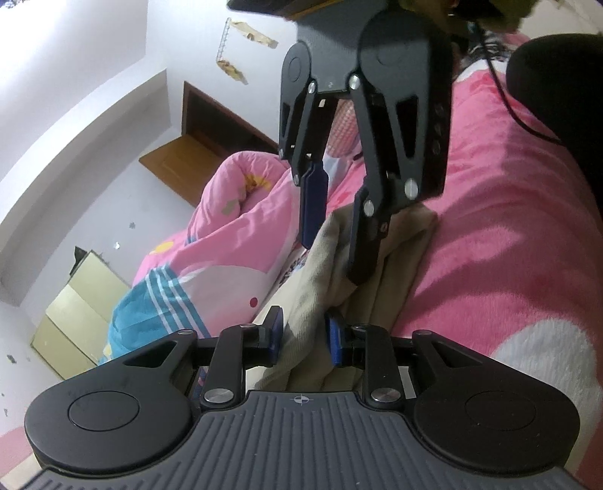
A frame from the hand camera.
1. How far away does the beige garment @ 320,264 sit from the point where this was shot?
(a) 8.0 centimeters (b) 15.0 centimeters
b
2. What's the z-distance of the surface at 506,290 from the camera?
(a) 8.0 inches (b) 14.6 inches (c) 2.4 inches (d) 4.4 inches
d
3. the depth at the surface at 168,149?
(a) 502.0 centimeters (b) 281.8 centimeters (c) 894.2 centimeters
b
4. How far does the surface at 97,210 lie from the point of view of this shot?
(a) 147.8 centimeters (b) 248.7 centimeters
b
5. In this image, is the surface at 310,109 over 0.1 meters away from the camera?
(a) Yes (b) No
a
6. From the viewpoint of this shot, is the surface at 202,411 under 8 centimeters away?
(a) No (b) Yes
b
